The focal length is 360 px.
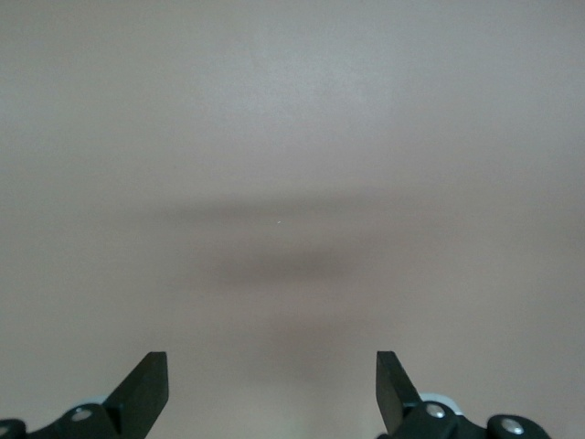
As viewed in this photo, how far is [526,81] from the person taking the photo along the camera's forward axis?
1.632ft

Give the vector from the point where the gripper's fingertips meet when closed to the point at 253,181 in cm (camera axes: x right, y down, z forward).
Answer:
(-5.1, -12.4, 35.6)

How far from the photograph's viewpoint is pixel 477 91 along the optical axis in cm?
49.9

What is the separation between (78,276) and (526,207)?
0.706m

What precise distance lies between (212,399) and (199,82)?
0.515 metres

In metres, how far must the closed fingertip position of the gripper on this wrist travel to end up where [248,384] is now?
0.498

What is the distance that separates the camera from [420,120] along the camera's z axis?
50.6cm

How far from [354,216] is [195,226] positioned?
0.241m

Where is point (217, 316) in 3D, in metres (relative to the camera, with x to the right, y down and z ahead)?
(-0.127, 0.151, 0.574)

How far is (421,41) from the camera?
1.574 feet

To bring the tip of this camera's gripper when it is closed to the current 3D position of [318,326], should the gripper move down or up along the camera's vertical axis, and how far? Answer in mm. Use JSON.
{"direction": "down", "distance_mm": 107}

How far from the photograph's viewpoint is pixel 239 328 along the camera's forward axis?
0.580 meters

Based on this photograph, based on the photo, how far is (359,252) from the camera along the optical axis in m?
0.554

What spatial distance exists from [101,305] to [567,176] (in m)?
0.753

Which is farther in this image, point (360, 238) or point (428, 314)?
point (428, 314)

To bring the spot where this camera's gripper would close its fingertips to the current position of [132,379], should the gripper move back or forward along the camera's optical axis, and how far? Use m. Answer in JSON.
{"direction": "back", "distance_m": 0.040}

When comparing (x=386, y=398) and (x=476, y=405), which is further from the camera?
(x=476, y=405)

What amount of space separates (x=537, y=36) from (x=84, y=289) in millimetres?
761

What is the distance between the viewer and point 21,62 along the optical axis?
1.542ft

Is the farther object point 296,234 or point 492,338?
point 492,338

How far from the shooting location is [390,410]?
128 mm

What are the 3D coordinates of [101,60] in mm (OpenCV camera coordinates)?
(-262, -219, 473)

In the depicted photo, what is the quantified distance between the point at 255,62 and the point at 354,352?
47.8 centimetres

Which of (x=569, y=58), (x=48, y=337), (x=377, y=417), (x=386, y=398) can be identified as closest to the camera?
(x=386, y=398)

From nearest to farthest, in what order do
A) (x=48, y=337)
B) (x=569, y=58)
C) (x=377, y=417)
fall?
(x=569, y=58) < (x=48, y=337) < (x=377, y=417)

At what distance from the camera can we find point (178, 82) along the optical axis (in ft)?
1.584

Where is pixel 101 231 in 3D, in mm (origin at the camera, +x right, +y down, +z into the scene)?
(-292, 13, 532)
